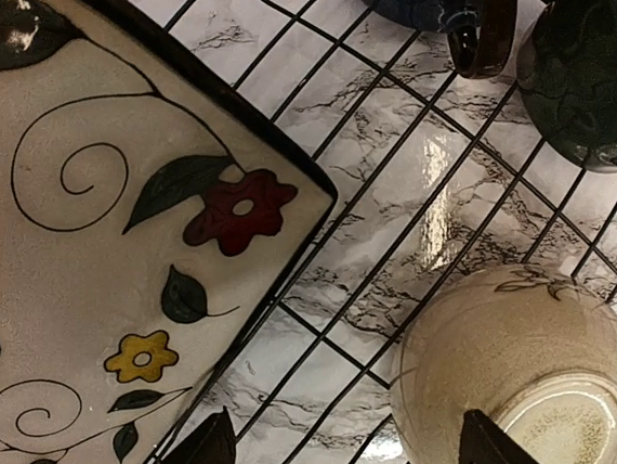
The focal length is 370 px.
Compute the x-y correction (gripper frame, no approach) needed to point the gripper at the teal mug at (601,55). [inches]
right: 3.3 in, up: 4.2 in
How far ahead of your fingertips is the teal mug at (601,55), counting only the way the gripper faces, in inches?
about 1.7 in
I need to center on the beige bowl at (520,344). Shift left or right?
right
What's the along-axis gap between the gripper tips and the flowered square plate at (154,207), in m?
about 0.038 m
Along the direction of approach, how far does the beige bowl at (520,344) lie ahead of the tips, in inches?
about 0.8 in
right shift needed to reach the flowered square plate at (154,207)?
nope
